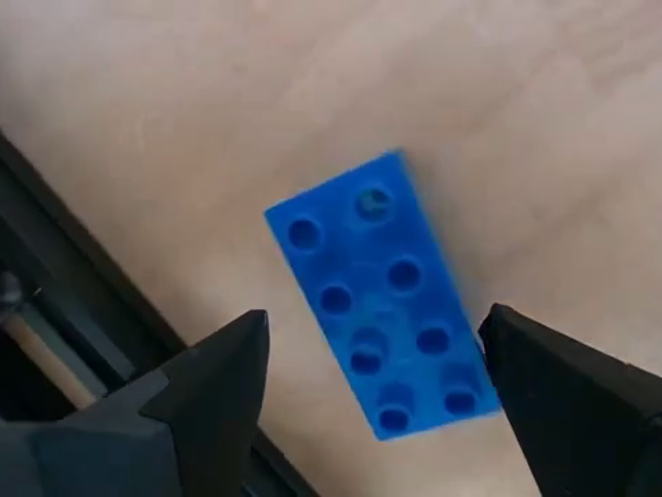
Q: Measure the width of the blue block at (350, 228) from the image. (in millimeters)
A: 32
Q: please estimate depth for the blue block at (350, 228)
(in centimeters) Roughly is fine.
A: 10
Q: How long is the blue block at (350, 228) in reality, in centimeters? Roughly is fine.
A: 6
